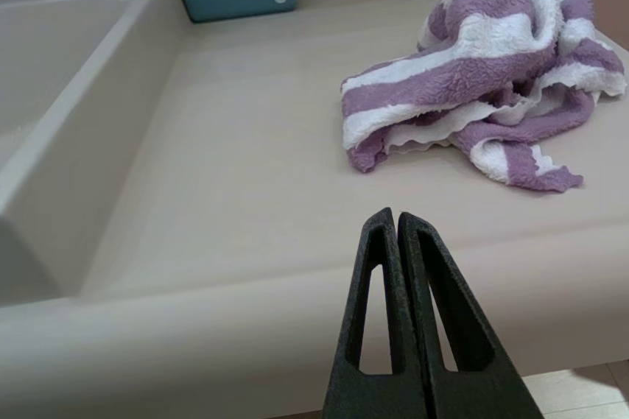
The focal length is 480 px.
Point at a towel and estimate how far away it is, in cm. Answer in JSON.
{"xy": [478, 82], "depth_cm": 26.2}
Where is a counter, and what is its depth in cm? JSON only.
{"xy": [246, 163], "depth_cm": 29.0}
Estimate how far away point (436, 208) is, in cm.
25.1
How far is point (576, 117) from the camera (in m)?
0.289
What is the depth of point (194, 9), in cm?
44.9
